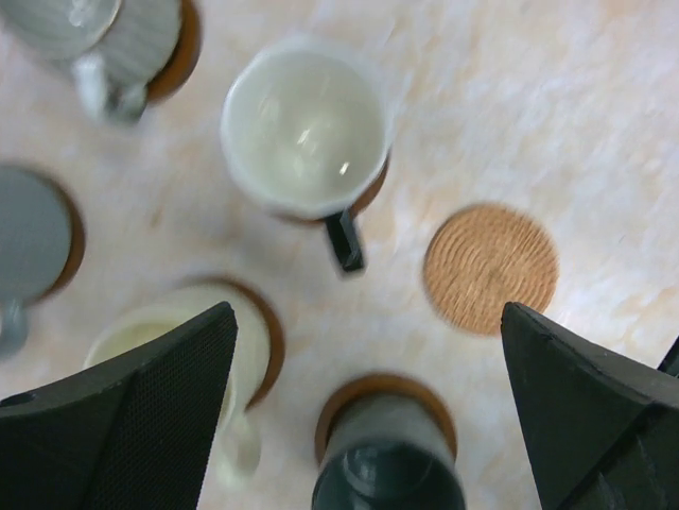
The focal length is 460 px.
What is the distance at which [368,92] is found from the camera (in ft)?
0.738

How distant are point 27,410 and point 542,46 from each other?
36.7 cm

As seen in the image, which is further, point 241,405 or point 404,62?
point 404,62

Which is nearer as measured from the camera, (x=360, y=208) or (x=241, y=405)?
(x=241, y=405)

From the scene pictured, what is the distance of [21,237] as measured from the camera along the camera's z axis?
30.9 centimetres

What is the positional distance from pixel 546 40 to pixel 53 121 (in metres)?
0.376

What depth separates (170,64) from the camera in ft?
1.128

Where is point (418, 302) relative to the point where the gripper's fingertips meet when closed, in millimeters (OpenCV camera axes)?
(51, 17, 199)

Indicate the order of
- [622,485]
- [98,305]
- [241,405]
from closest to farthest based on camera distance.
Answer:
[622,485]
[241,405]
[98,305]

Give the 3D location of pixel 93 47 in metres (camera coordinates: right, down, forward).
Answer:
(-0.141, -0.120, 0.271)

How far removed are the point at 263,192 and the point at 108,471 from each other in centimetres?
16.4

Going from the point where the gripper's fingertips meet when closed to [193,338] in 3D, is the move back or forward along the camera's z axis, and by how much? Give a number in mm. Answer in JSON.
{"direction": "back", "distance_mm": 34}

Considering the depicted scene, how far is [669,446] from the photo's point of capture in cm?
6.4

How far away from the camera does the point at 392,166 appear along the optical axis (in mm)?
341

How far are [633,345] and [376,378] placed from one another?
0.200m

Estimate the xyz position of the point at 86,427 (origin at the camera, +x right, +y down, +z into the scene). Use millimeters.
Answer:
(-39, 27, 73)

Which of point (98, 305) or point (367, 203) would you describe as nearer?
point (367, 203)

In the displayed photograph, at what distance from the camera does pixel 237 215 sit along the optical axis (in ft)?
1.163

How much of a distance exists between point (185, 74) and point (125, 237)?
0.131 meters

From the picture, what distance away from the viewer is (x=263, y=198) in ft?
0.749

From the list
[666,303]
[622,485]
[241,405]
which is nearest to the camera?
[622,485]

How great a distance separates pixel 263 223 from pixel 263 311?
0.219ft

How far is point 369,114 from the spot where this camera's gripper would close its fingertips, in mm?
126

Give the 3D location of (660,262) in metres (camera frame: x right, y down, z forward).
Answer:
(0.243, 0.006, 0.329)

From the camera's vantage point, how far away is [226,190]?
354 millimetres

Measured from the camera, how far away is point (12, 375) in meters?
0.380

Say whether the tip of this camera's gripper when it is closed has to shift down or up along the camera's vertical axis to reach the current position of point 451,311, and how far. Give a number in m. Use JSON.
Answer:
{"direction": "down", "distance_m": 0.023}
